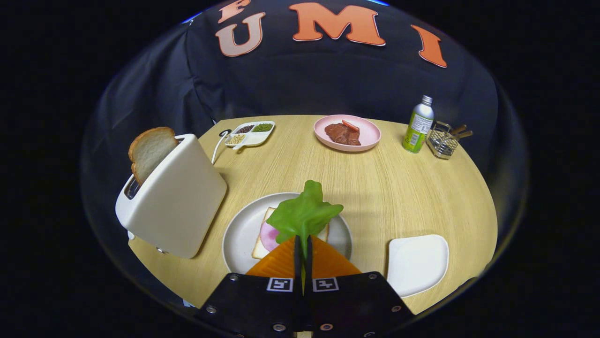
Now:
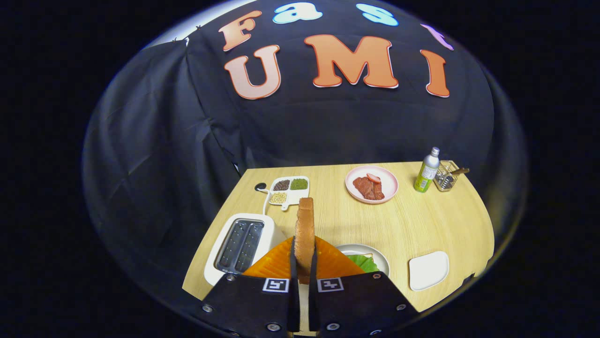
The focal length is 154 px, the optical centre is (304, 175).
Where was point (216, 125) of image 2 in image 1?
[199, 83]
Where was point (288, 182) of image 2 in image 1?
[253, 126]
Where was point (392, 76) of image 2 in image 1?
[377, 36]
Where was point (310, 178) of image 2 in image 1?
[278, 123]
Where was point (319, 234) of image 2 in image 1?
[265, 177]
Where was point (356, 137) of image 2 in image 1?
[338, 89]
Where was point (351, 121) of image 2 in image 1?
[332, 73]
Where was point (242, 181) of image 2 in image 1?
[211, 130]
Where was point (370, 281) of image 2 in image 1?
on the gripper
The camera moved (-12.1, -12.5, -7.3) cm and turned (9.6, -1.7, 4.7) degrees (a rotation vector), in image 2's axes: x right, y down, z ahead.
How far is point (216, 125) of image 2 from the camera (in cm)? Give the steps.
Match in image 1: (199, 83)
Lens distortion: too large to triangulate
Depth by eye ≈ 78.0 cm
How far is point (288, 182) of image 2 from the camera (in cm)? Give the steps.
Match in image 1: (253, 126)
Lens distortion: too large to triangulate
Depth by eye ≈ 61.5 cm
